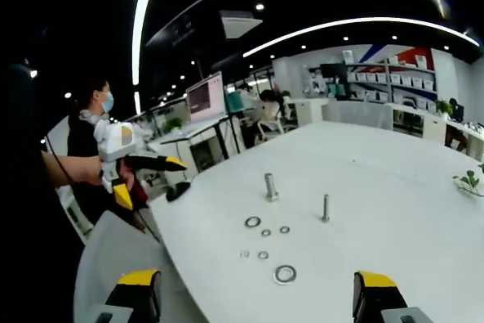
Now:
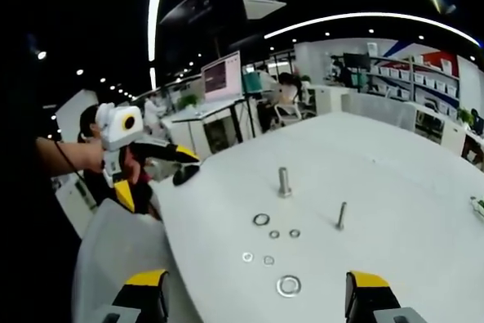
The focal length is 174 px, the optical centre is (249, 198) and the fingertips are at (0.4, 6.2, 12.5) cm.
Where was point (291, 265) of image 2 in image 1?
[285, 256]
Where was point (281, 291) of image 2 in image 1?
[277, 280]
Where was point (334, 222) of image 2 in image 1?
[320, 215]
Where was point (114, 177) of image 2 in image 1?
[113, 182]
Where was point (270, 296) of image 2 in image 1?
[267, 286]
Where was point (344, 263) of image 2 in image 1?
[335, 251]
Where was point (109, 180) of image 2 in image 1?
[108, 185]
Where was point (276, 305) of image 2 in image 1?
[273, 293]
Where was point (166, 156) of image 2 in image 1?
[157, 167]
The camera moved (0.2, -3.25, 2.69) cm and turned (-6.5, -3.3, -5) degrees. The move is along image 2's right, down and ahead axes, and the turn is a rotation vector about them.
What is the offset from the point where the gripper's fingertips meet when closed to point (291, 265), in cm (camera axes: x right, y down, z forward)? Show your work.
In image 1: (285, 256)
Lens distortion: too large to triangulate
Depth ≈ 24.8 cm
Right of the camera ≈ 6.6 cm
Down from the camera ≈ 10.3 cm
Offset = (right, down, depth) - fingertips = (6.6, 10.3, 24.8) - (0.4, 6.2, 12.5) = (6.2, 4.1, 12.3) cm
Would closing now pinch that exact spot? no
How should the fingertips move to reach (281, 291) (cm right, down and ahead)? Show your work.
In image 1: (277, 280)
Lens distortion: too large to triangulate
Depth ≈ 21.8 cm
Right of the camera ≈ 4.6 cm
Down from the camera ≈ 13.2 cm
Offset = (right, down, depth) - fingertips = (4.6, 13.2, 21.8) - (0.4, 6.2, 12.5) = (4.2, 7.0, 9.3) cm
Would closing now pinch that exact spot? no
